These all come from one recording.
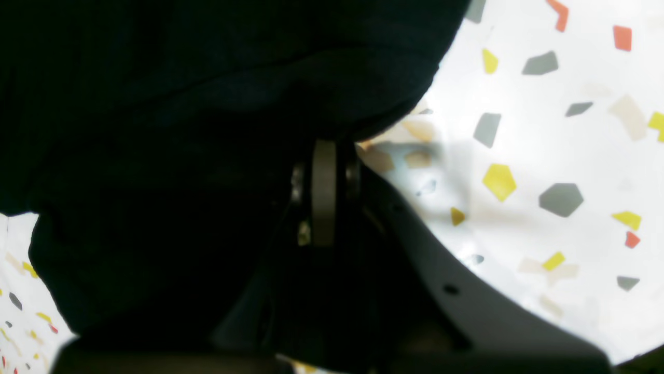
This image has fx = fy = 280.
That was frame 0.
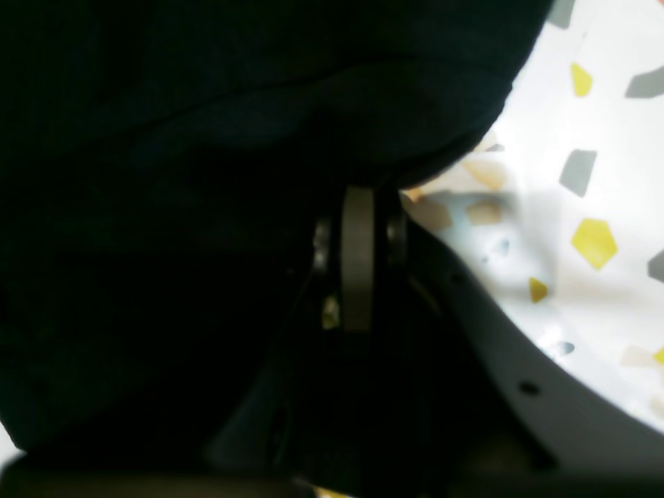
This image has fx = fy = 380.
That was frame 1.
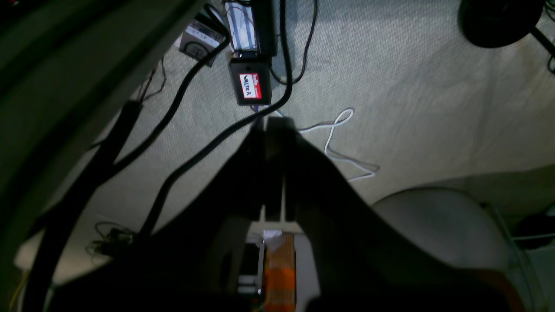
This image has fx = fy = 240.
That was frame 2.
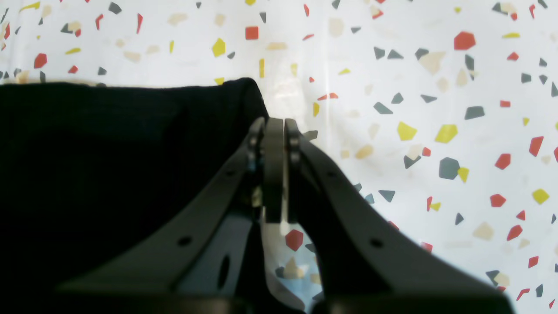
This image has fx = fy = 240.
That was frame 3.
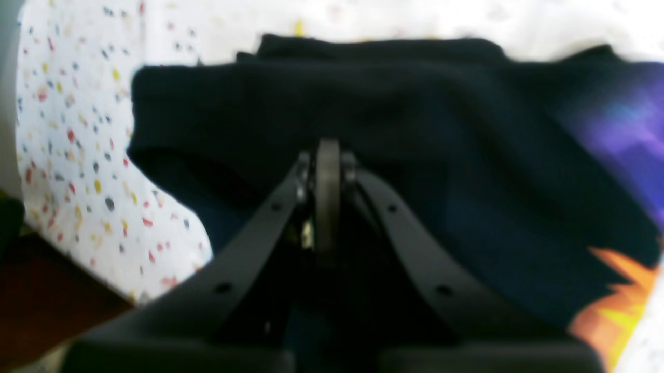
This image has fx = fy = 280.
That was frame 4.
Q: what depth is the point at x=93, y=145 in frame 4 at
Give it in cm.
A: 28.3 cm
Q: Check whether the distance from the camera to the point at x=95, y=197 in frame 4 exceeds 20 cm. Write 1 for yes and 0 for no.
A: 1
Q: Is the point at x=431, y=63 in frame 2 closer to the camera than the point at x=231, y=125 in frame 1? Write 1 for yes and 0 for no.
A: 0
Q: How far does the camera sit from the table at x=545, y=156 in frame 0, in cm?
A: 10.0 cm
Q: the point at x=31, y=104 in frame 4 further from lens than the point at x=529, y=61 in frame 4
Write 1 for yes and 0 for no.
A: 1
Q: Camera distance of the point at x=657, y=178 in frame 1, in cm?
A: 8.9 cm
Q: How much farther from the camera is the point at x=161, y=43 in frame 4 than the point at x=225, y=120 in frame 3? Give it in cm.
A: 7.3 cm
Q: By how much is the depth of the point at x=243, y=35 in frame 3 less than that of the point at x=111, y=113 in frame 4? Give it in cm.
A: 9.9 cm
